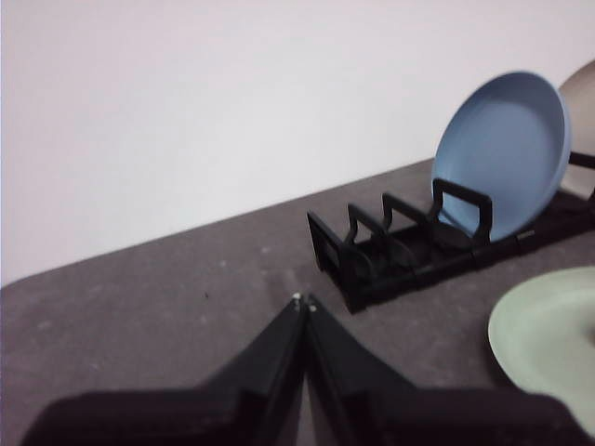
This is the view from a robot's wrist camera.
Q: Estimate the camera's range to the surface at x=395, y=35. Use a full sentence.
A: The depth of the surface at x=395, y=35 is 76.2 cm.
Q: How distant is the surface at x=564, y=347 from the surface at x=459, y=205? Use a full sentence.
A: The direct distance between the surface at x=459, y=205 and the surface at x=564, y=347 works out to 23.7 cm.
Q: How far into the scene is the surface at x=429, y=344, counting from the camera? Use a full sentence.
A: The distance from the camera to the surface at x=429, y=344 is 36.8 cm.
Q: Guess how far the surface at x=545, y=331 is from the lens. Use a full sentence.
A: From the viewpoint of this photo, the surface at x=545, y=331 is 34.9 cm away.
Q: How far from the camera would you say the surface at x=564, y=347 is? Use a full sentence.
A: The distance between the lens and the surface at x=564, y=347 is 33.1 cm.
